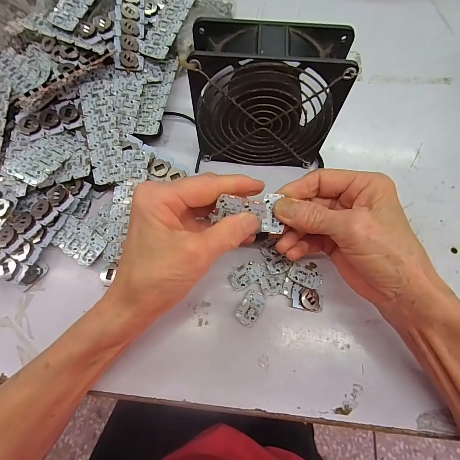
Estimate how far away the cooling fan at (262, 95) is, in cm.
23.7
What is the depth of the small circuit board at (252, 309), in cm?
22.9
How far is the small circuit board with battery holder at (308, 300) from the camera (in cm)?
23.0
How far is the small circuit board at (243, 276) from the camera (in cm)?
23.7
